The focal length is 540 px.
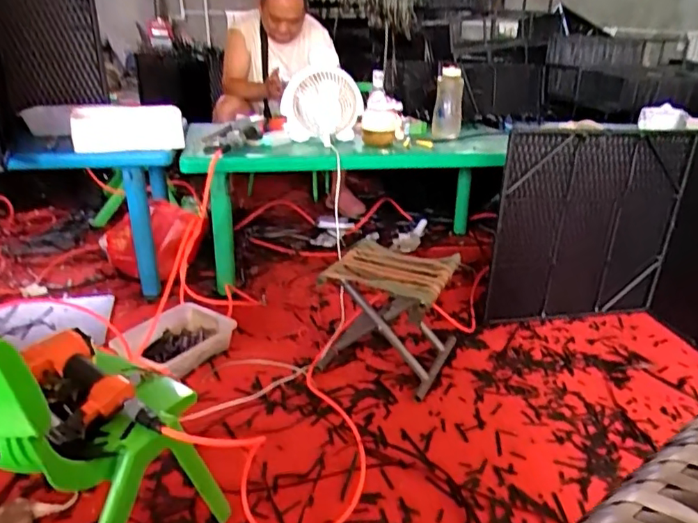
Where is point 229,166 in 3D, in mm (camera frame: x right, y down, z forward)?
(-348, -278, 1609)

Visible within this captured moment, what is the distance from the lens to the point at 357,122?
1793 millimetres

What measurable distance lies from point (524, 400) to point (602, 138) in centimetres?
75.7

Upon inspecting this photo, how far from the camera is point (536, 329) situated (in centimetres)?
165.7

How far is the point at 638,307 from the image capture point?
1773 millimetres

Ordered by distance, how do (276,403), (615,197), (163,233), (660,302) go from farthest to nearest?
(163,233)
(660,302)
(615,197)
(276,403)

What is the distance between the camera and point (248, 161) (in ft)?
5.366

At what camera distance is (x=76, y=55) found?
6.111ft

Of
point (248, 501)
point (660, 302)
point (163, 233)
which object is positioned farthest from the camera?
point (163, 233)

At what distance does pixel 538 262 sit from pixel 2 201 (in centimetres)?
226.1

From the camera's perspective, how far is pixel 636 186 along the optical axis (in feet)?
5.172

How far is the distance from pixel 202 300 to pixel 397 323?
0.589 meters

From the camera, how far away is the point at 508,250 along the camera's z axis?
1600 millimetres

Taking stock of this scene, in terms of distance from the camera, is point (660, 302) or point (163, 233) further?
point (163, 233)

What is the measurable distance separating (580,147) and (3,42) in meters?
1.862

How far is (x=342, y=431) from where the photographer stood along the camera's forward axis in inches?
48.62

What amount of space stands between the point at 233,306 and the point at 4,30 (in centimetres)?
119.8

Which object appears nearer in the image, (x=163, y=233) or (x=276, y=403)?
(x=276, y=403)

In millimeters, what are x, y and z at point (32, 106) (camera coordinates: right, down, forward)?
(-1045, -513, 1861)

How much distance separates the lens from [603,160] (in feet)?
4.987

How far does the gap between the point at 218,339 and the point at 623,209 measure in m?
1.250

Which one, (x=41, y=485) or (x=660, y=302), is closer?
(x=41, y=485)

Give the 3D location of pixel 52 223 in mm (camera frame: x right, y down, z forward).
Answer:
(-1299, -166, 2465)
